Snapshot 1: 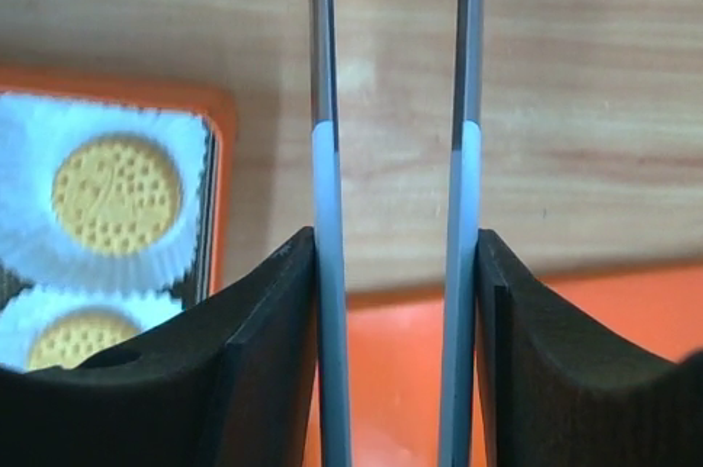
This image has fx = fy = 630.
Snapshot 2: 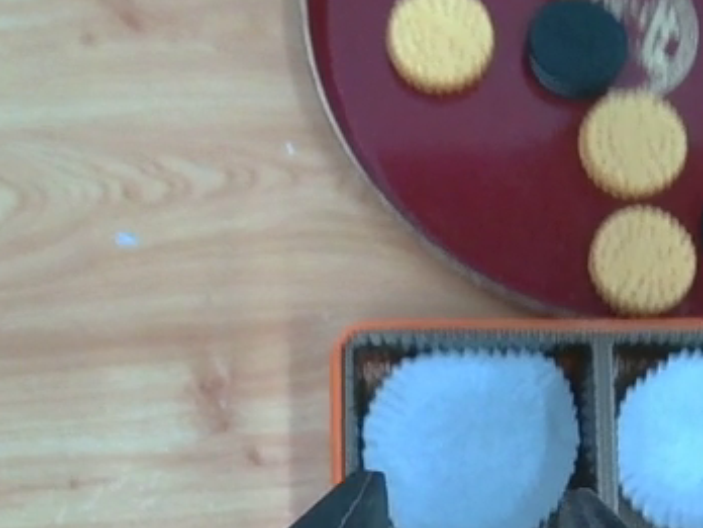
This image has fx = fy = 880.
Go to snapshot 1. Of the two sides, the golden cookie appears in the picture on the left.
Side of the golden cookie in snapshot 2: right.
